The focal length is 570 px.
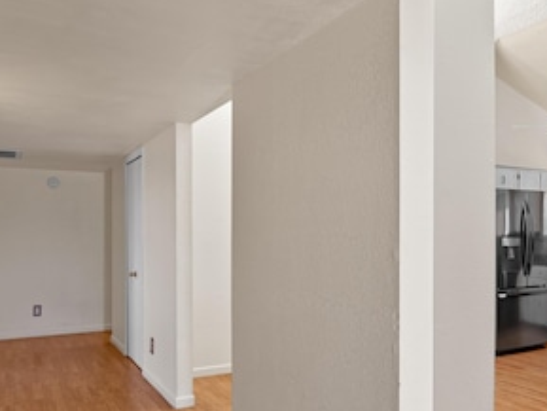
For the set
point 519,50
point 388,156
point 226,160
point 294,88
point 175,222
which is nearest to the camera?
point 388,156

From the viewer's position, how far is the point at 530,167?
25.3 ft

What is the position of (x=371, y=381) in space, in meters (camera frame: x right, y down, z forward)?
(0.36, 0.63, 1.95)

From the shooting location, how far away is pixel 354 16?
2.14 meters

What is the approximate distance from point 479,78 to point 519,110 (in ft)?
19.0

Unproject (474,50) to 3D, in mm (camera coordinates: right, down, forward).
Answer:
(1028, -787, 2802)

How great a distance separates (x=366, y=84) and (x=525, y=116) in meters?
6.90

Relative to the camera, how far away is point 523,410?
12.8 ft

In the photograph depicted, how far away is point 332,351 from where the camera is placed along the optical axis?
2.22m

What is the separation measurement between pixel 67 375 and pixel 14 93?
3.01m

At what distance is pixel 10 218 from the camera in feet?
25.8

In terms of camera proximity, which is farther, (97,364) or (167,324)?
(97,364)

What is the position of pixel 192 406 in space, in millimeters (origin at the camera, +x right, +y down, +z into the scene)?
(-603, 1560, 4441)

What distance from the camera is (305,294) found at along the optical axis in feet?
8.02

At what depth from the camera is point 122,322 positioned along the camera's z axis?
6.90 meters

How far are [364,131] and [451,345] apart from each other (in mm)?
1286

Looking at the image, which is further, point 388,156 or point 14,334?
point 14,334

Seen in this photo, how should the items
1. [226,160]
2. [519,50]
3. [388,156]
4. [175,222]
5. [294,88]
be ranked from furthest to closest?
[519,50]
[226,160]
[175,222]
[294,88]
[388,156]

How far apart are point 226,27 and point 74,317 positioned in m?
6.56

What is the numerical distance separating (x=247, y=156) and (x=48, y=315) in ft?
19.2

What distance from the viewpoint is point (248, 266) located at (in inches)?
121

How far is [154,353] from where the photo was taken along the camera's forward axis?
5.19 meters
